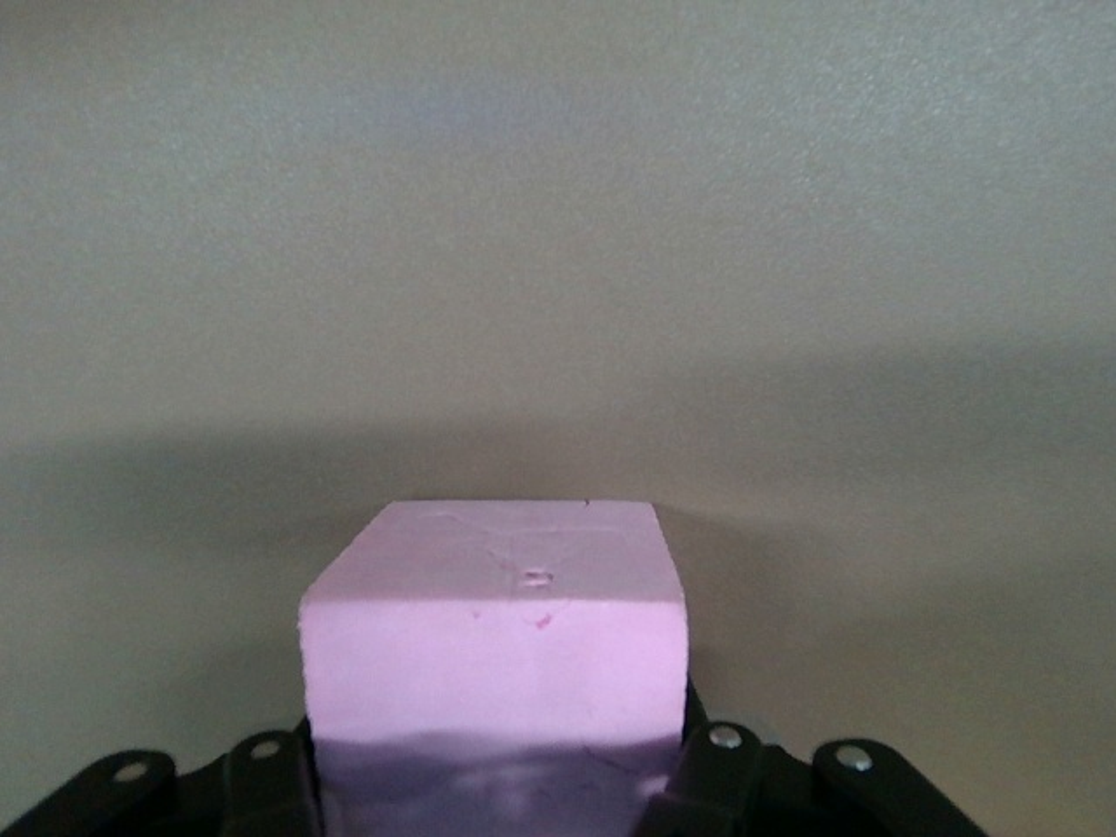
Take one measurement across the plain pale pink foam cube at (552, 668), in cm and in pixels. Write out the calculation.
Physical size ~ 6.2 cm
Endpoints: (306, 668), (686, 668)
Size in pixels = 686 - 306 = 380 px
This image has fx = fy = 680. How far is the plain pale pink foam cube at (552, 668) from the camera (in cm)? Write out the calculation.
Distance = focal length * physical size / size in pixels = 680 * 6.2 / 380 = 11.1 cm
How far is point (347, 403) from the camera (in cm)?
16.6
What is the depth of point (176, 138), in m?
0.156
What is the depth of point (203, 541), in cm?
17.5
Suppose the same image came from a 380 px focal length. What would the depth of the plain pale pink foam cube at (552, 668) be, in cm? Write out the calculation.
Distance = focal length * physical size / size in pixels = 380 * 6.2 / 380 = 6.2 cm
